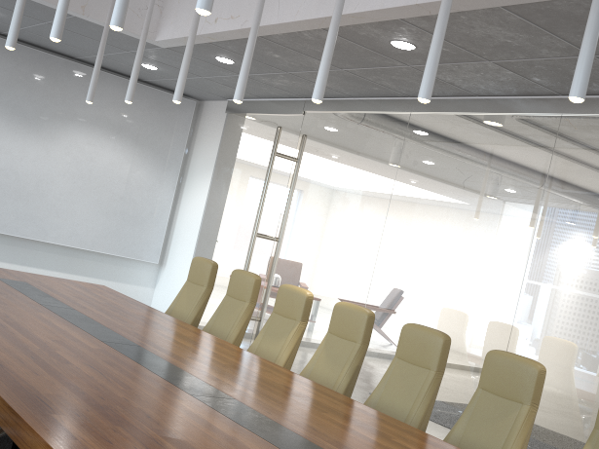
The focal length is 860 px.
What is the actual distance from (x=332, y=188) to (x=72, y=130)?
4.15 m

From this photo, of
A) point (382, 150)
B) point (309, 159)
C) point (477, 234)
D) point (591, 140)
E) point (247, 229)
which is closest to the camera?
point (591, 140)

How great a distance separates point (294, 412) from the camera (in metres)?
4.44

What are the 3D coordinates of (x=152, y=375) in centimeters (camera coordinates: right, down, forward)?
(-77, 80, 458)

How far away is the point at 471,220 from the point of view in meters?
7.97

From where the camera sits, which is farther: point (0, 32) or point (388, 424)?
point (0, 32)

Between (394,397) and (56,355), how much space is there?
2.24 m

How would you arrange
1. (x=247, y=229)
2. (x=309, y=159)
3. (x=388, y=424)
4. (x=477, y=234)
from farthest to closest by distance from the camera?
(x=247, y=229) > (x=309, y=159) > (x=477, y=234) > (x=388, y=424)

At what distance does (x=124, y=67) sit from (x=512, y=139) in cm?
599

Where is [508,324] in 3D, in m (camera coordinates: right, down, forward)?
(1.81, 0.87, 7.36)

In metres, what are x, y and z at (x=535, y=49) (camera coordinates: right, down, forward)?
(1.70, -1.26, 6.19)

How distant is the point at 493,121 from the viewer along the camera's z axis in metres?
8.01

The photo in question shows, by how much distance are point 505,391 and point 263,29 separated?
13.2ft

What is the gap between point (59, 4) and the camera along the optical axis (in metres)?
5.43

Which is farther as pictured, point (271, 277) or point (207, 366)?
point (271, 277)

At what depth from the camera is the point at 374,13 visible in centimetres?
625

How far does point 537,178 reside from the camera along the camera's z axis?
7438 millimetres

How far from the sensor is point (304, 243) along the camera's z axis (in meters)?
10.1

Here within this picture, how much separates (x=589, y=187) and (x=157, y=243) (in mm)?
7404

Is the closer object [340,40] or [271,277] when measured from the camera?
[340,40]

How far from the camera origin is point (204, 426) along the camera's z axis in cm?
370

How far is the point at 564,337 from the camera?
686 cm

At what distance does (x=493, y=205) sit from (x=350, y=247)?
6.73 feet
